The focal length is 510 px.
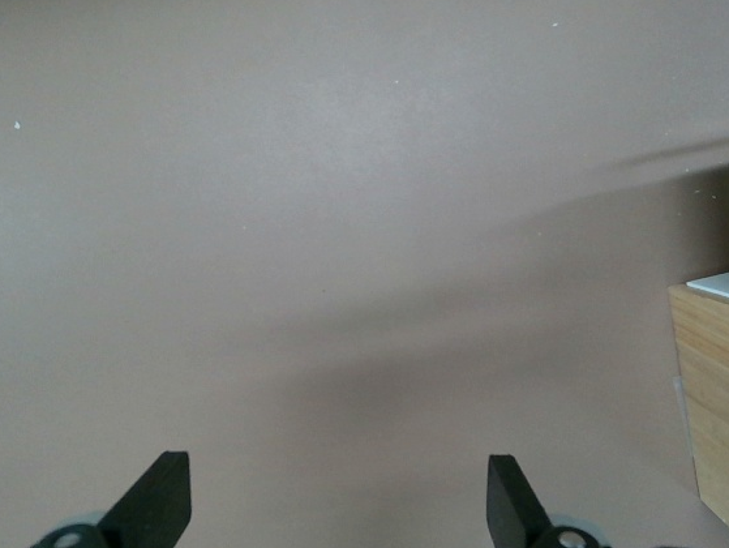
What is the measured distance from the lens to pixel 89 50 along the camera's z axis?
0.52m

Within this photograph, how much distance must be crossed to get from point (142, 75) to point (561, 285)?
0.49 meters

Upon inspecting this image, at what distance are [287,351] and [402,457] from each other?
17.9 centimetres

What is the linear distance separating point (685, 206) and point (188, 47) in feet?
1.78

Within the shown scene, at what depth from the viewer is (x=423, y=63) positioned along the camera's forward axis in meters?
0.51

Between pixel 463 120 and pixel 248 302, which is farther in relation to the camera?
pixel 248 302

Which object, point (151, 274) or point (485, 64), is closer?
point (485, 64)

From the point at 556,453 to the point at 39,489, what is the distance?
0.61 m

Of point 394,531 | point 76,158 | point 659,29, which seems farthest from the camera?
point 394,531

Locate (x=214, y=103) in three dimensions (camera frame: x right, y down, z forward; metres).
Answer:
(-0.156, -0.177, 0.525)

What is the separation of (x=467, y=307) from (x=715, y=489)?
33.2 cm

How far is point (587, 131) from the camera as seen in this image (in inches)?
20.17

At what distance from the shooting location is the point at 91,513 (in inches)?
23.85

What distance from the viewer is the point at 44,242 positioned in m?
0.56

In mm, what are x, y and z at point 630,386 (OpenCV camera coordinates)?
(296, 125, 553)

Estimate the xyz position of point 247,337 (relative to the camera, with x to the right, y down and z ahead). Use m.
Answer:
(-0.130, 0.070, 0.564)

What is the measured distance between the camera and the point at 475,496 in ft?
1.91

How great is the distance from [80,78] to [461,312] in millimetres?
471

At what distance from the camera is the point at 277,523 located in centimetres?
59.9

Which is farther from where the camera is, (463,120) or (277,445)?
(277,445)

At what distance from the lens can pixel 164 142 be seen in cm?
53.4

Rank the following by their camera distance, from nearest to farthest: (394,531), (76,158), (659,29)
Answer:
(659,29), (76,158), (394,531)

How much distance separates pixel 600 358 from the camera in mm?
550
